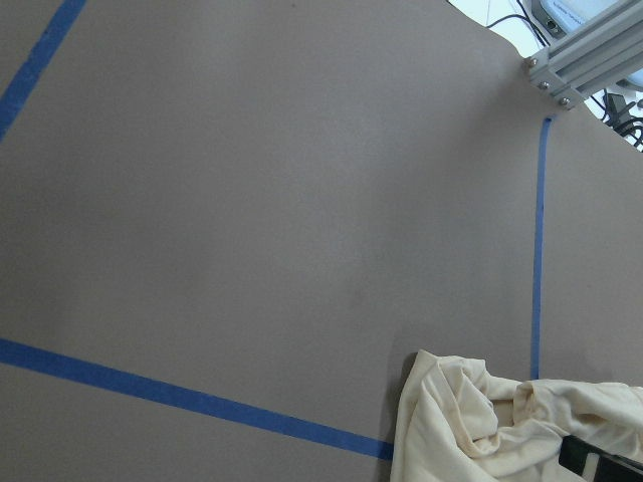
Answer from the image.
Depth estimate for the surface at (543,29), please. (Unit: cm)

72.8

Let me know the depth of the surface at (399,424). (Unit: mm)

295

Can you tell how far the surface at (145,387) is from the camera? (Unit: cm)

23.2

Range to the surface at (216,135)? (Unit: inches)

11.3

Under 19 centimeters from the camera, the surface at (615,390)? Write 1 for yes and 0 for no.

0

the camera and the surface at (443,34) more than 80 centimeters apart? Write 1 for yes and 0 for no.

0

